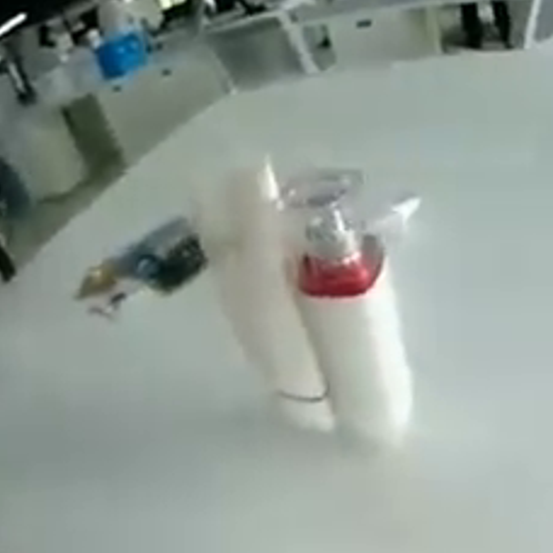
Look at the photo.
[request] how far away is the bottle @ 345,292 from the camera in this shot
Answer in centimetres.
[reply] 23.7
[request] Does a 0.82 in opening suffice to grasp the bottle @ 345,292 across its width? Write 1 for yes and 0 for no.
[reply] 0
